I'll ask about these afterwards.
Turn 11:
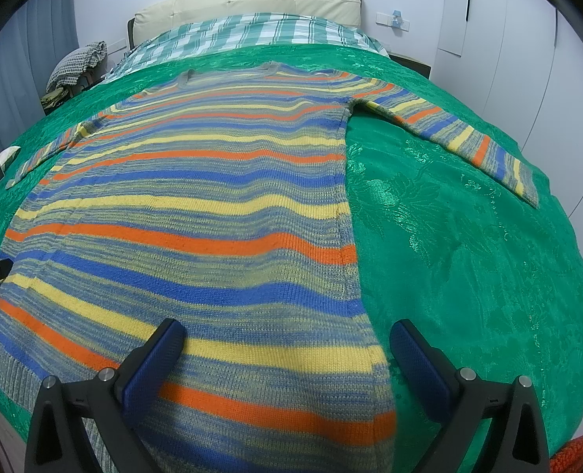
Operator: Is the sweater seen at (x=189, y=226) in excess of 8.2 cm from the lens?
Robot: yes
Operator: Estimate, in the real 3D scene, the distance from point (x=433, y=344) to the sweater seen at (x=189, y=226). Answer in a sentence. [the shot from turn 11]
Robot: A straight line from point (x=433, y=344) to the sweater seen at (x=189, y=226) would be 13.9 cm long.
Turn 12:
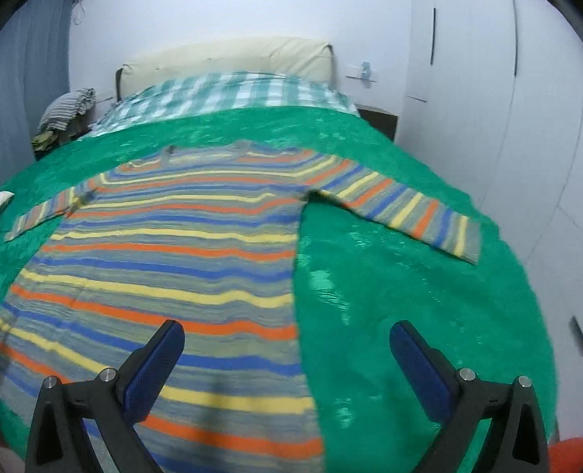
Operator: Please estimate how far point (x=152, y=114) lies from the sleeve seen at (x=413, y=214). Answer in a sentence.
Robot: The direct distance between point (x=152, y=114) and the sleeve seen at (x=413, y=214) works out to 148.7 cm.
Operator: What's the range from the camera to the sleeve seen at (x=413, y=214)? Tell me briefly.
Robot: The sleeve seen at (x=413, y=214) sits 27.2 cm from the camera.
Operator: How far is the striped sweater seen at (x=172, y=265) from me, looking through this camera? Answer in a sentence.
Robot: The camera's distance to the striped sweater seen at (x=172, y=265) comes out to 20.1 cm.
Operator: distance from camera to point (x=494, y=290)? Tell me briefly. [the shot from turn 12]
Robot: The distance between the lens and point (x=494, y=290) is 17.9 cm.
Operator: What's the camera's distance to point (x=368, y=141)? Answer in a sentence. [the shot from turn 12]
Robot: From where the picture was taken, point (x=368, y=141) is about 52.0 cm away.
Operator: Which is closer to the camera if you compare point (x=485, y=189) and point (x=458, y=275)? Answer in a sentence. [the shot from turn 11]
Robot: Between point (x=458, y=275) and point (x=485, y=189), the nearer to the camera turns out to be point (x=458, y=275).
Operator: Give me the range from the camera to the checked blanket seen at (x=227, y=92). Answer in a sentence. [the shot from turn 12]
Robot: The depth at the checked blanket seen at (x=227, y=92) is 119.3 cm.
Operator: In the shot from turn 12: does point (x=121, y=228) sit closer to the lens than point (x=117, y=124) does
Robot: yes
